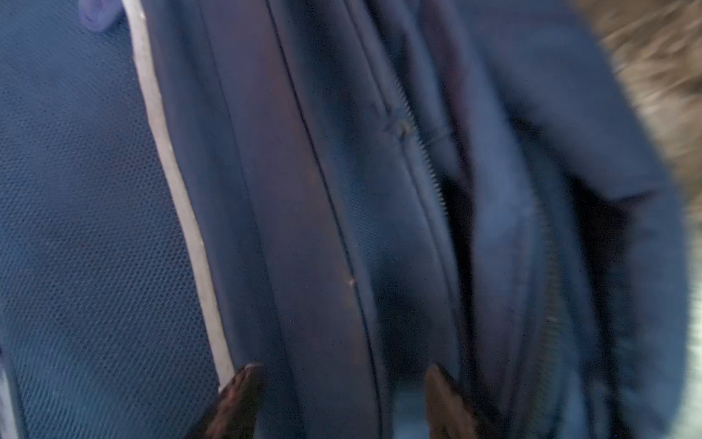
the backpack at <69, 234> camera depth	4 in
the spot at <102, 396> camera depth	4 in
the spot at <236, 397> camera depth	3 in
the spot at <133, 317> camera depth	4 in
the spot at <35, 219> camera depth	4 in
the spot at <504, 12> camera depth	3 in
